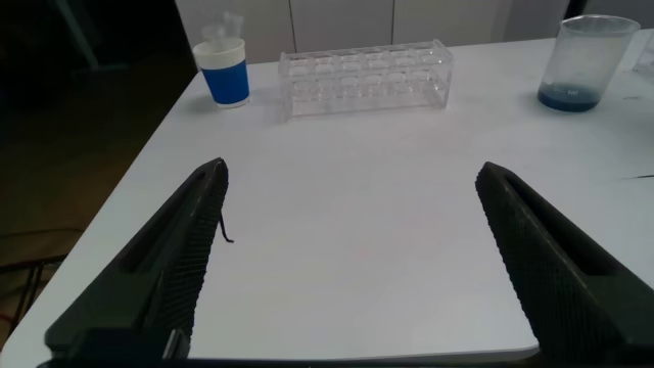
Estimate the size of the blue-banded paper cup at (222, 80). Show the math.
True size ≈ 10.1 cm
Edges: (217, 40), (227, 108)
Apparent size = sqrt((227 - 217)^2 + (108 - 40)^2) = 69 px
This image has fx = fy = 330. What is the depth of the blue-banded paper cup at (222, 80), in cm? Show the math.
Depth = focal length * true size / apparent size = 330 * 10.1 / 69 = 48.3 cm
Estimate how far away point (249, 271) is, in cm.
29.2
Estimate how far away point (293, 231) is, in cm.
32.2
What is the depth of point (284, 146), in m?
0.43
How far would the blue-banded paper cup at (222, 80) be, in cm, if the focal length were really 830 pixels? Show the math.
Depth = focal length * true size / apparent size = 830 * 10.1 / 69 = 121.5 cm
